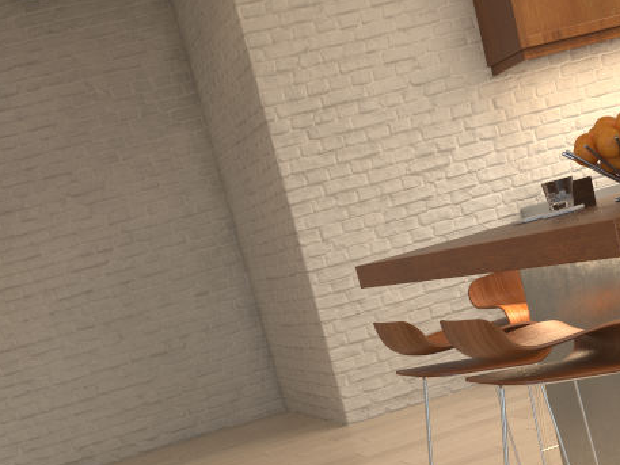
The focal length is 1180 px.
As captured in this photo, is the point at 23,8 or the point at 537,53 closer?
the point at 537,53

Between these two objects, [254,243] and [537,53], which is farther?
[254,243]

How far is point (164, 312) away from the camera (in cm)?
806

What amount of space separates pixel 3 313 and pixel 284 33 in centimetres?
260

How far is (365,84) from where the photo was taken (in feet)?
22.6

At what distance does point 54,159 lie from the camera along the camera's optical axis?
7.97m

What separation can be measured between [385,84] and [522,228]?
3.86 metres

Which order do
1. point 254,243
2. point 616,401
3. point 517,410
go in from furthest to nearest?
point 254,243 > point 517,410 > point 616,401

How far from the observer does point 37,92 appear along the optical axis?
7981 mm

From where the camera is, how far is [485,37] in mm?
7031

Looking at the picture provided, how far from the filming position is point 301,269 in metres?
6.81

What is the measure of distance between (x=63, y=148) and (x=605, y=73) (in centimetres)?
339

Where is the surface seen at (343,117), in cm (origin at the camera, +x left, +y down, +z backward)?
(-19, -60, -685)

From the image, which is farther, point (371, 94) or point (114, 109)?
point (114, 109)

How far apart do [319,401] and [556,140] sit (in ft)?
6.76

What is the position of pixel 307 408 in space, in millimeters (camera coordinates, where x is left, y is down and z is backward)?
(22, 1104, -7580)

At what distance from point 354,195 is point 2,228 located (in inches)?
95.7

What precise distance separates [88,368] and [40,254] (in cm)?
78

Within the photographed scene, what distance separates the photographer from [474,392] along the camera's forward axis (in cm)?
671

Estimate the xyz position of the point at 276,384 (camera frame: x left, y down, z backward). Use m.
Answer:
(0.24, 1.03, -8.21)

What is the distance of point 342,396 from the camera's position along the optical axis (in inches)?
264

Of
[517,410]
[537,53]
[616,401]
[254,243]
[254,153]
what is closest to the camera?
[616,401]

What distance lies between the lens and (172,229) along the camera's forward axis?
320 inches
